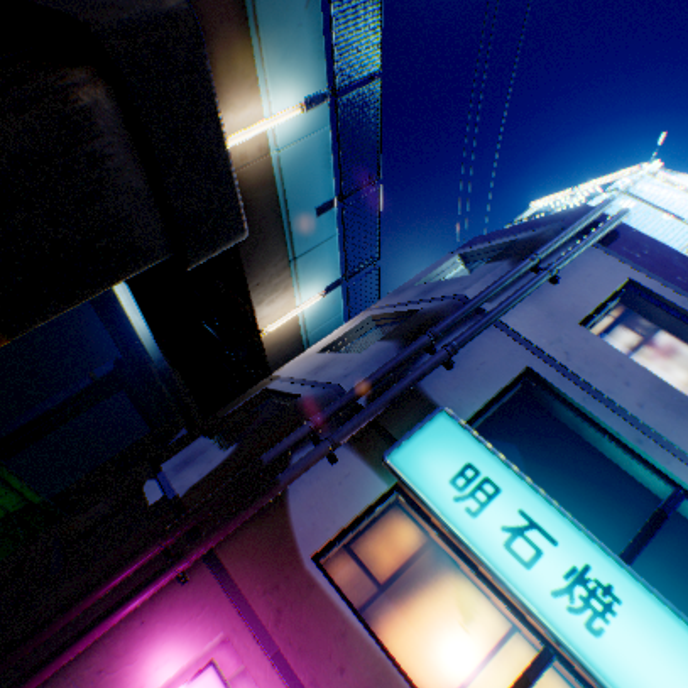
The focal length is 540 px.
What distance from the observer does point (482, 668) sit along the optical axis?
712 centimetres

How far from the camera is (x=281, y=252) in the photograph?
11.9 metres

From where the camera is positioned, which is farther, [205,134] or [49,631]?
[205,134]

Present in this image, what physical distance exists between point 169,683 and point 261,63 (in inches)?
355

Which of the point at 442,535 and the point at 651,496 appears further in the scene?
the point at 651,496

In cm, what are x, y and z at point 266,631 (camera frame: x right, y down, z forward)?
(-98, 355, 689)

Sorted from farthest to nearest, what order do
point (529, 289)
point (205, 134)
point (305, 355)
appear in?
point (305, 355) → point (529, 289) → point (205, 134)

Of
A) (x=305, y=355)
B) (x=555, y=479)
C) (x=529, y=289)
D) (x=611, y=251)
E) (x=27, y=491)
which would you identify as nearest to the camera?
(x=555, y=479)

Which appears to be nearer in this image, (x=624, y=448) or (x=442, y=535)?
(x=442, y=535)

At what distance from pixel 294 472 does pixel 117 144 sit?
515 cm

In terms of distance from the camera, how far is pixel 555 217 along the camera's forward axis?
11946 millimetres

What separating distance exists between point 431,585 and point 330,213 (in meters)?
7.85

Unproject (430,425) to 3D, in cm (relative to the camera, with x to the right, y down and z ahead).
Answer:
(131, 122, 840)

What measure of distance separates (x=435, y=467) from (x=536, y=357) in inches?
108

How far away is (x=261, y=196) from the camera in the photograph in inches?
413

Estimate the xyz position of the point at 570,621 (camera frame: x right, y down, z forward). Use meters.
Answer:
(2.72, 3.33, 6.74)

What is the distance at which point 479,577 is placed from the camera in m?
7.32

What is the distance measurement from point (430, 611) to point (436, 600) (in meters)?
0.16

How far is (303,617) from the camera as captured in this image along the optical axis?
6.97m

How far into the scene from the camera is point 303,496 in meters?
7.91

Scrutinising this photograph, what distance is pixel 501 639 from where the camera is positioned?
7294 millimetres

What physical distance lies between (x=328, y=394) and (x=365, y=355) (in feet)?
3.96

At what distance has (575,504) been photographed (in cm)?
834
